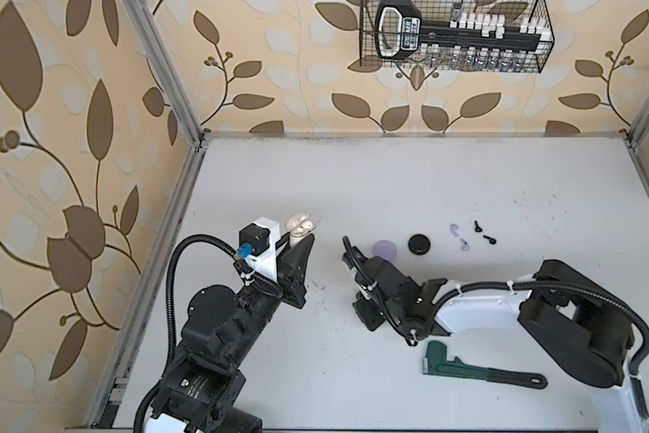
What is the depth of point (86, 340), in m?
0.83
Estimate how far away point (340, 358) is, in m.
0.88
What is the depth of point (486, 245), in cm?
101.9
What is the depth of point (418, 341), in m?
0.70
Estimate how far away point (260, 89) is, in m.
1.15
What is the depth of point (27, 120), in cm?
69.8
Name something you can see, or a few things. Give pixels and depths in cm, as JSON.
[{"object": "green black pipe wrench", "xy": [436, 363], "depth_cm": 84.1}, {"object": "black socket set holder", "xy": [402, 31], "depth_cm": 85.1}]
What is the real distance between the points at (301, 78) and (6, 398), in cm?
80.4
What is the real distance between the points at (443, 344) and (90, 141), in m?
0.75
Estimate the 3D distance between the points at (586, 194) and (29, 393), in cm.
114.4
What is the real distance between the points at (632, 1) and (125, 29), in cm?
106.9
